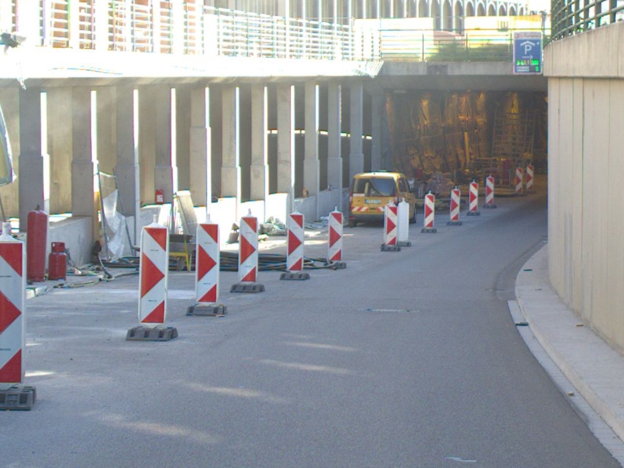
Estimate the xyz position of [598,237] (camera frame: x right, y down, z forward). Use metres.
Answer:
(3.41, 0.04, 24.95)

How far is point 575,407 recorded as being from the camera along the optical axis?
612 inches

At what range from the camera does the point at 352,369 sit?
18.9m

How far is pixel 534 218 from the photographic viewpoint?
73.1 meters

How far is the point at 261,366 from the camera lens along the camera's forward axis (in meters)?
19.1

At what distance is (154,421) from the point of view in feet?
46.9

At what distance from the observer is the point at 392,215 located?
67.9 metres

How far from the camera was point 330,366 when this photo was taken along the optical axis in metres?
19.2

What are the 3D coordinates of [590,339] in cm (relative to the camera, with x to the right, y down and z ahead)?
(286, 108, 2158)

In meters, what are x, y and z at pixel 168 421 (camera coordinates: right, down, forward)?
(-0.98, 1.27, 14.32)

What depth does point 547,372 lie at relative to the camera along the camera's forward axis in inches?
740

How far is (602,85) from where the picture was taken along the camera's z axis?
24.5 meters
